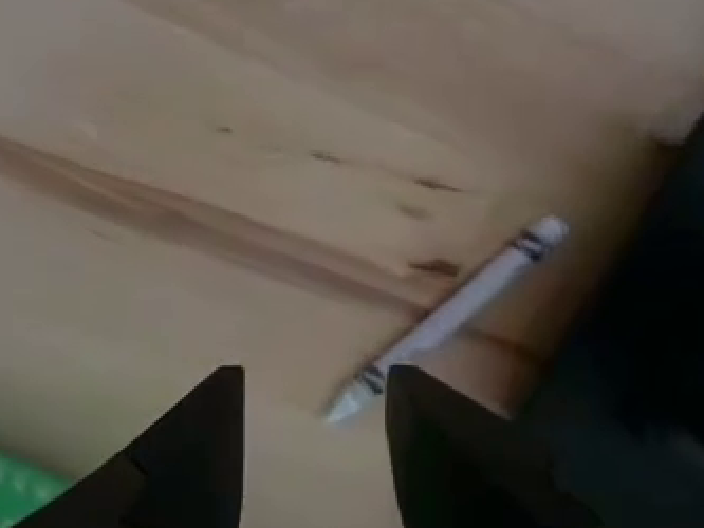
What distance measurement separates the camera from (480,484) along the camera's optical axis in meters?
0.07

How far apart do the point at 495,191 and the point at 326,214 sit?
49mm

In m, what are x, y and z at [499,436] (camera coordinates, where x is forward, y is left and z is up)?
(0.081, -0.016, -0.020)

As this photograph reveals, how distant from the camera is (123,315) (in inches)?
7.55

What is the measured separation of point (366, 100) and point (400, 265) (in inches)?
1.93

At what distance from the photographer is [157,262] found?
18.9cm

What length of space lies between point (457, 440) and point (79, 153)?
13.6 centimetres

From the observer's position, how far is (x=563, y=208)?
0.21 m

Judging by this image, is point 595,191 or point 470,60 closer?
point 470,60

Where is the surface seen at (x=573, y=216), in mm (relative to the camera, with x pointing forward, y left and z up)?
(212, -64, 14)

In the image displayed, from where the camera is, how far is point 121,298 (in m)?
0.19

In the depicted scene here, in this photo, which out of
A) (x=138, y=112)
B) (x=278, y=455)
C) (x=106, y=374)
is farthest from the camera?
(x=278, y=455)

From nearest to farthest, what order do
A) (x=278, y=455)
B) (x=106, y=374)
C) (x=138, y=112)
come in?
1. (x=138, y=112)
2. (x=106, y=374)
3. (x=278, y=455)

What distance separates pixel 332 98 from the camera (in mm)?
185

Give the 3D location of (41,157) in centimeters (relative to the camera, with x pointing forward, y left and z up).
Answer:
(17.2, 8.2, 2.8)

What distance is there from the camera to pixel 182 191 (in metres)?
0.18

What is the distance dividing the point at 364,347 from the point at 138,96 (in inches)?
3.89

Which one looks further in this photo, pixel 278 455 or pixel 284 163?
pixel 278 455

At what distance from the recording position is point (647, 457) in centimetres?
21.7

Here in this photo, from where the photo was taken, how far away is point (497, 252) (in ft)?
0.69

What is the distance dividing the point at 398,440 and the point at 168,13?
0.406 feet

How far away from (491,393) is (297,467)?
6.7cm
